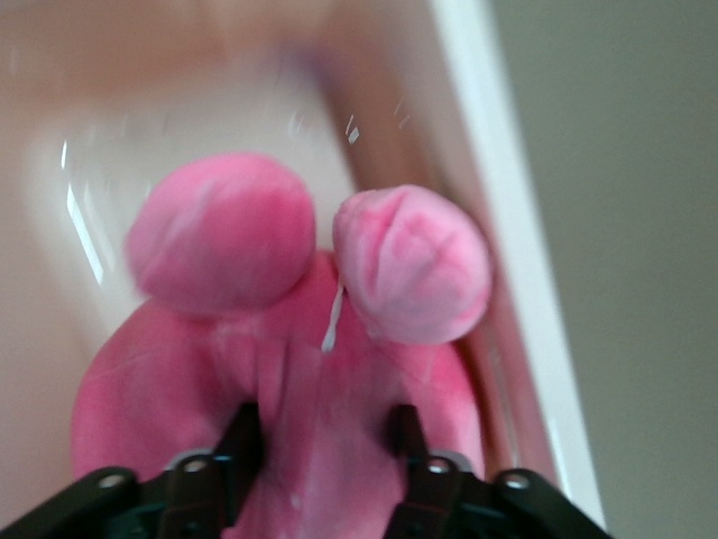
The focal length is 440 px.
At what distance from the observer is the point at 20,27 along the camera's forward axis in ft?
0.681

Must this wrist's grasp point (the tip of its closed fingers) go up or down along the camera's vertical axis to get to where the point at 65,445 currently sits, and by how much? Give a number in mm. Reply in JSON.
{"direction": "down", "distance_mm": 41}

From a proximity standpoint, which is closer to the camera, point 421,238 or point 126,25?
point 421,238

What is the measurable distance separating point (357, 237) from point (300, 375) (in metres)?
0.052

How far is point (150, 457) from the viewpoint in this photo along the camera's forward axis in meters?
0.148

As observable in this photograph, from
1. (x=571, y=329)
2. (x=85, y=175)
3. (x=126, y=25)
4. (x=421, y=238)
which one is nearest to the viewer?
(x=421, y=238)

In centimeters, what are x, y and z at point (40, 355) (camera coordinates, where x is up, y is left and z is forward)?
(-4.6, 17.6, 23.5)

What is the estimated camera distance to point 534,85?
0.245 meters

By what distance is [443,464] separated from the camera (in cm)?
11.5

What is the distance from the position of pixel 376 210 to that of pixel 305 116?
0.119 m

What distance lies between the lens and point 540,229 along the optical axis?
0.260 meters

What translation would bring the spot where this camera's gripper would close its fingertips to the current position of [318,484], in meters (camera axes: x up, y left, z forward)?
(-0.012, 0.004, -0.018)

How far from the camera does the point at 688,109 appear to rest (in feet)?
0.823

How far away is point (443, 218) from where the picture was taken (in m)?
0.143

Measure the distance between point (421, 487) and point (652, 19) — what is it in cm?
27.9

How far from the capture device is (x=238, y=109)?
0.235m

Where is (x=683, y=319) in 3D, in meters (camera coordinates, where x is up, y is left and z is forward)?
(-0.031, -0.206, 0.275)

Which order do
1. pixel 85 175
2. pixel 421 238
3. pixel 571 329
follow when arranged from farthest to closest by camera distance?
pixel 571 329, pixel 85 175, pixel 421 238

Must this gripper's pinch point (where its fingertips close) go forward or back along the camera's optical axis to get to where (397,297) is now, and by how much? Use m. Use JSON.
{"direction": "back", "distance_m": 0.023}

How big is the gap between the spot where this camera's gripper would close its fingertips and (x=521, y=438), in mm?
121

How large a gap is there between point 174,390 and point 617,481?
29.9 centimetres

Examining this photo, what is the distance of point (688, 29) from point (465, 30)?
0.129m

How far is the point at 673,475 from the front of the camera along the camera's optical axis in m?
0.297

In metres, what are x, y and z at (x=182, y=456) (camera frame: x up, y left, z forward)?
(-0.051, 0.050, 0.120)

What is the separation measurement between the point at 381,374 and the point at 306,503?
0.049 metres

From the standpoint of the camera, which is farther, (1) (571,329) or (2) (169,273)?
(1) (571,329)
